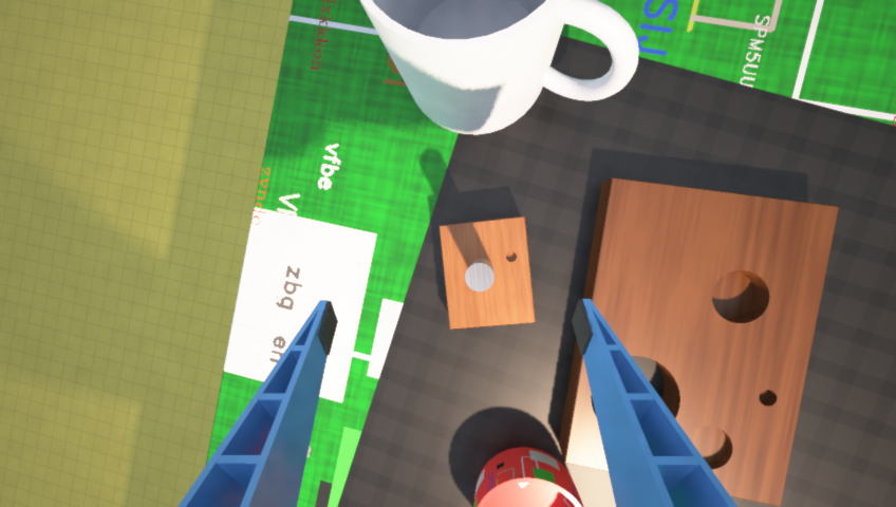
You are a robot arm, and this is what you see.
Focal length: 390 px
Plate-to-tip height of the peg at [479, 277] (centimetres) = 4.4 centimetres
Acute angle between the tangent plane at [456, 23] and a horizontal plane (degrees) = 0°
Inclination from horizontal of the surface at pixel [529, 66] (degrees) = 90°
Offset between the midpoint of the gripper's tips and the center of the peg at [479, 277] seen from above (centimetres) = 1.1 centimetres
